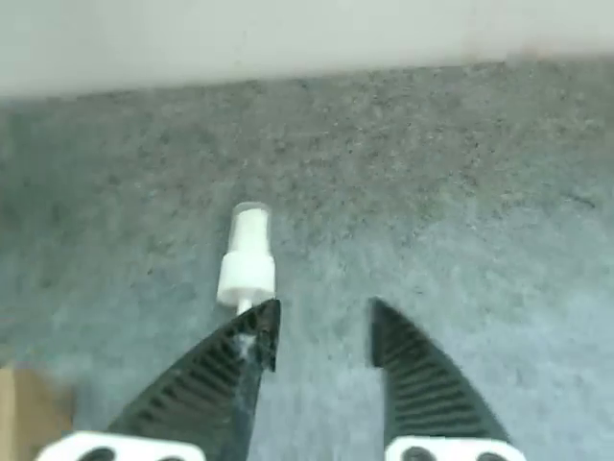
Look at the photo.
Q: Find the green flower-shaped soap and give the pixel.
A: green flower-shaped soap not visible
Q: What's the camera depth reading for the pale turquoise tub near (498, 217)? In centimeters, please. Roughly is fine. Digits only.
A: no pale turquoise tub in this image
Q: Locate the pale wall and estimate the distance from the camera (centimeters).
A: (307, 39), 24 centimeters
